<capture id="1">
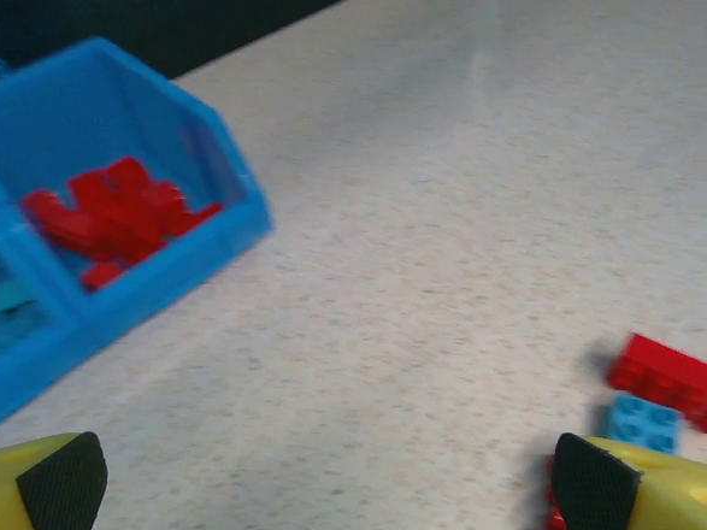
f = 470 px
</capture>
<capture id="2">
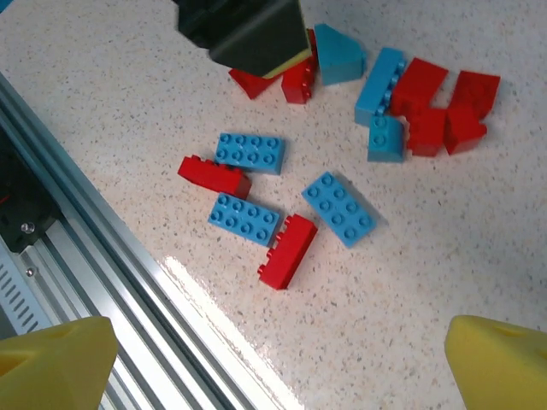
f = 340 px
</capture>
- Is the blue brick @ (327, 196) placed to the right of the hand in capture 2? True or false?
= True.
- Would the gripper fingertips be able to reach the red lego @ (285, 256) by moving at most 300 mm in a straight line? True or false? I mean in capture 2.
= True.
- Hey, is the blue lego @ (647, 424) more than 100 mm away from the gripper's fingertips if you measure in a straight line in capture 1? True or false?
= True.
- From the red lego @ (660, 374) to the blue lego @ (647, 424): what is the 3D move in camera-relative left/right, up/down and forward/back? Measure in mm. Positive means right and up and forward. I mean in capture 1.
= [-12, -26, -6]
